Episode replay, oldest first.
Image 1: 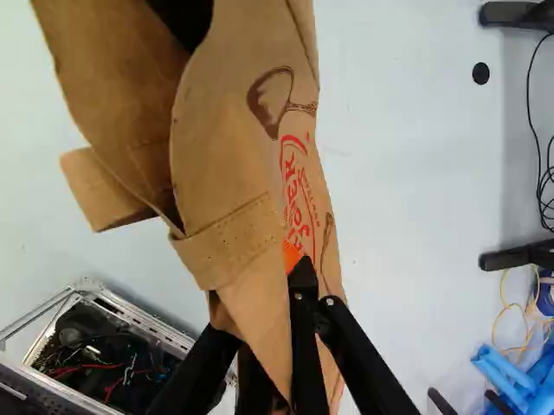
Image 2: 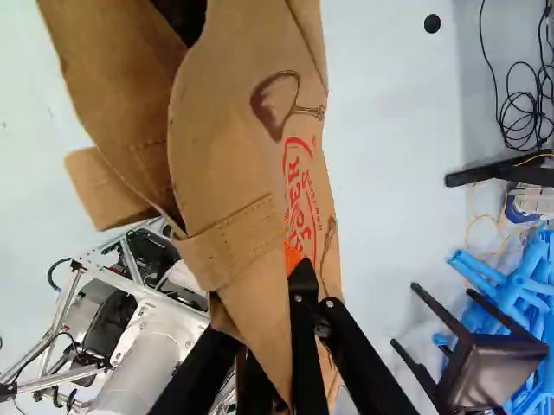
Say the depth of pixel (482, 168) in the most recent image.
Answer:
102.4 cm
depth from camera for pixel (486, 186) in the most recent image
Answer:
109.1 cm
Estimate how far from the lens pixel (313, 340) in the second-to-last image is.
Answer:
10.3 cm
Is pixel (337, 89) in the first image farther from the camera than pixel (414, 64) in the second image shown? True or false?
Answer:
False
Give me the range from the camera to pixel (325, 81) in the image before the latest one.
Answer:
61.6 cm
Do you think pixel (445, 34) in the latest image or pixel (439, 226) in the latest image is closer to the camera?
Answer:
Pixel (445, 34) in the latest image
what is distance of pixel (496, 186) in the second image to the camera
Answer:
109.5 cm
